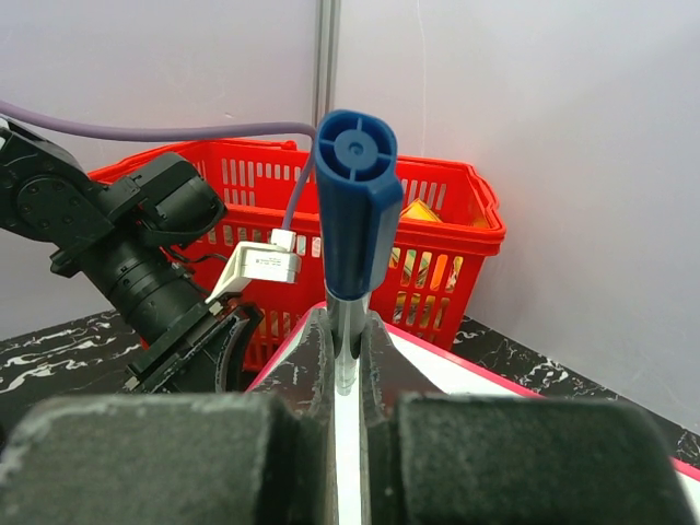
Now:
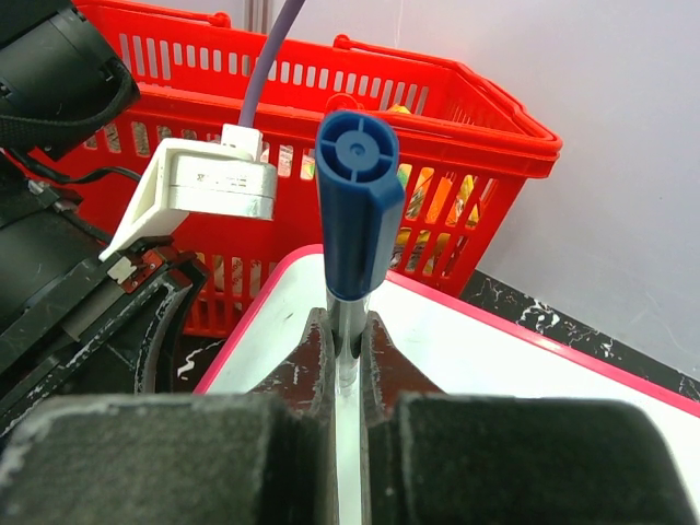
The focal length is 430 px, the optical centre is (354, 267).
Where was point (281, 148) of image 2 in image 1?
[313, 238]
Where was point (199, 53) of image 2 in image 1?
[274, 168]
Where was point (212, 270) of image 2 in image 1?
[270, 322]
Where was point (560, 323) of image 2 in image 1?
[568, 378]
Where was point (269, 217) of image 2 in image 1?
[293, 281]
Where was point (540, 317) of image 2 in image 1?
[549, 373]
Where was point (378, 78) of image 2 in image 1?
[406, 179]
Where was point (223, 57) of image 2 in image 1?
[290, 170]
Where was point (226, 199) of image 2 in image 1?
[266, 272]
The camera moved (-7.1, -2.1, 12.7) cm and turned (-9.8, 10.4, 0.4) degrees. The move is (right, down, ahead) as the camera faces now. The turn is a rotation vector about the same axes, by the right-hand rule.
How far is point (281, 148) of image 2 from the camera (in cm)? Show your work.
Same point in image 1: (313, 238)
Lens distortion: small
Without the rotation = (313, 238) rotated by (9.8, -10.4, -0.4) degrees = (229, 160)
Shift in x = 229 - 281 = -52 px
Pixels from centre = 229 - 354 = -125 px
Depth = (focal length × move right - pixels from centre × move ahead) / shift = (430 × (-7.1) - (-125) × 12.7) / (-52) = (-3053 - (-1587.5)) / (-52) = -1465.5 / (-52) = 28.2 cm
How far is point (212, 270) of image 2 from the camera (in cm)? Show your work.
Same point in image 1: (270, 322)
Lens distortion: small
Without the rotation = (270, 322) rotated by (9.8, -10.4, -0.4) degrees = (186, 250)
Shift in x = 186 - 212 = -26 px
Pixels from centre = 186 - 354 = -168 px
Depth = (focal length × move right - pixels from centre × move ahead) / shift = (430 × (-7.1) - (-168) × 12.7) / (-26) = (-3053 - (-2133.6)) / (-26) = -919.4 / (-26) = 35.4 cm
